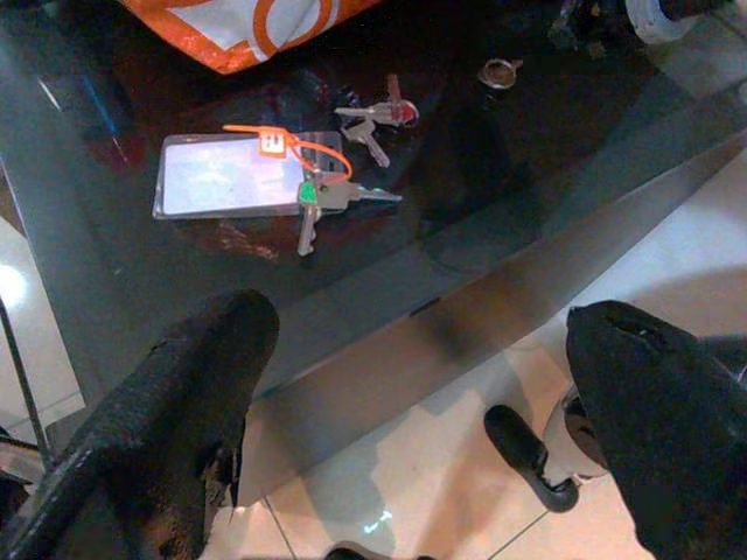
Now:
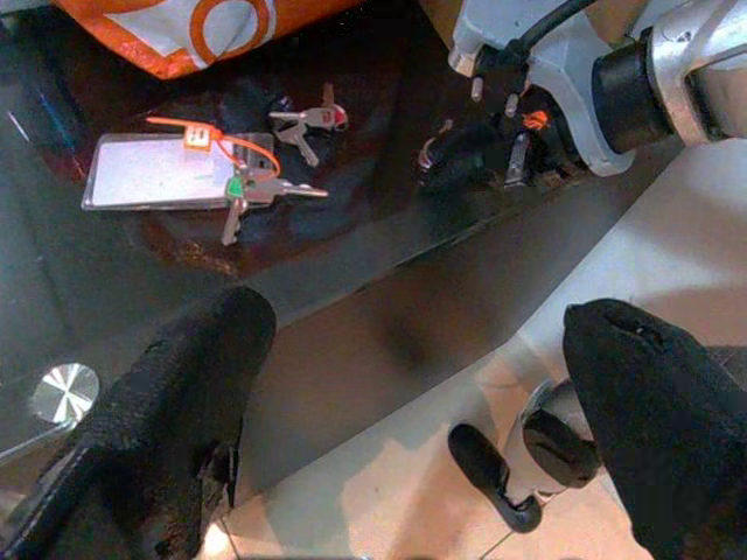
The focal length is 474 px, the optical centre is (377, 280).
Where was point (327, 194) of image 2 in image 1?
[401, 198]
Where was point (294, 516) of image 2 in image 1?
[334, 494]
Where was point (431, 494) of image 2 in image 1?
[467, 474]
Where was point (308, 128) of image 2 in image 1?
[376, 125]
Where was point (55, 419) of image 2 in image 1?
hidden
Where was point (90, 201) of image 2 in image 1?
[161, 209]
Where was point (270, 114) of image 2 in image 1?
[336, 110]
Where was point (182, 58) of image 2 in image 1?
[243, 51]
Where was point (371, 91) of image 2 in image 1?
[437, 82]
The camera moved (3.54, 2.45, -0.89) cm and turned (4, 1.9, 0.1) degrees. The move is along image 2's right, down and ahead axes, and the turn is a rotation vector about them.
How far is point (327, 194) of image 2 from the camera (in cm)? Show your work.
In image 1: (401, 198)
Lens distortion: small
With the camera's turn undone = (401, 198) rotated by (-4, -1.9, -0.1) degrees = (385, 232)
Disparity in x = 385 - 327 = 58 px
Pixels from centre = 385 - 377 = 8 px
Depth = (focal length × move right - pixels from centre × move ahead) / disparity = (474 × 3.54 - 8 × (-0.89)) / 58 = (1677.96 - (-7.12)) / 58 = 1685.08 / 58 = 29.1 cm
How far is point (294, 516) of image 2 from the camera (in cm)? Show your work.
In image 1: (334, 494)
Lens distortion: small
With the camera's turn undone = (334, 494) rotated by (-4, -1.9, -0.1) degrees = (317, 536)
Disparity in x = 317 - 294 = 23 px
Pixels from centre = 317 - 377 = -60 px
Depth = (focal length × move right - pixels from centre × move ahead) / disparity = (474 × 3.54 - (-60) × (-0.89)) / 23 = (1677.96 - 53.4) / 23 = 1624.56 / 23 = 70.6 cm
